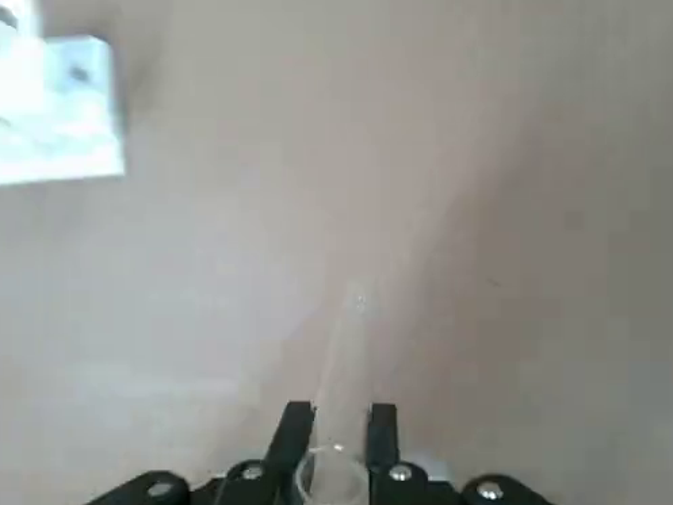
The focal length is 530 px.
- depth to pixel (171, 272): 419mm.
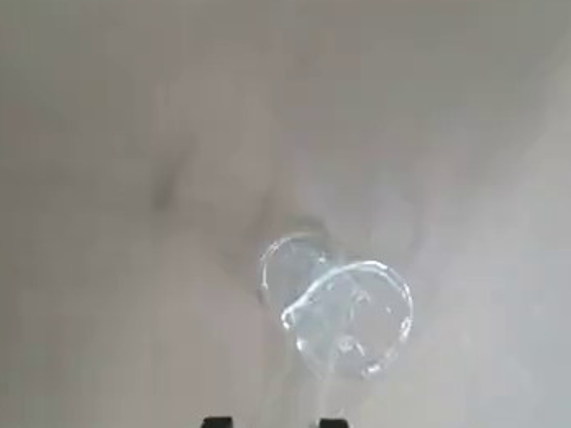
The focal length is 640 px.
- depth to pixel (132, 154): 253mm.
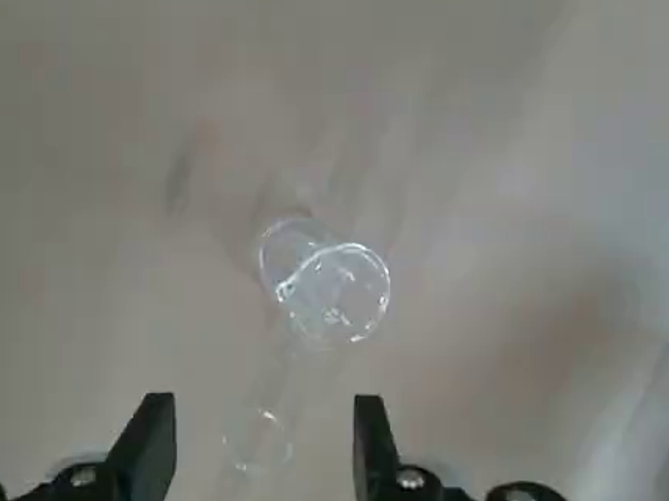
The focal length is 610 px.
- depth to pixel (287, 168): 296mm.
